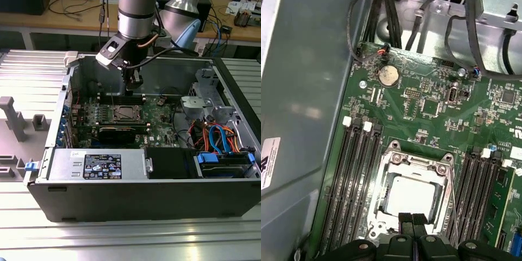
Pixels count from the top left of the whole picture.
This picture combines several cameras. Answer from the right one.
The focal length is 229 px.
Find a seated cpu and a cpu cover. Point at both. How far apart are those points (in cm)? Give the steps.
Seated cpu: at (409, 194), depth ≈ 22.4 cm
Cpu cover: at (419, 159), depth ≈ 22.7 cm
Offset across the image ≈ 3.6 cm
Depth offset = 22.7 − 22.4 = 0.3 cm
Distance = √(offset across the image² + depth offset²) = √(3.6² + 0.3²) = 3.6 cm
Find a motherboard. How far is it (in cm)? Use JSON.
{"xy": [441, 108], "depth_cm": 23.2}
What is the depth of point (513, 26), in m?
0.16
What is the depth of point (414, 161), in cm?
22.5
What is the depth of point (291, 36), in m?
0.12
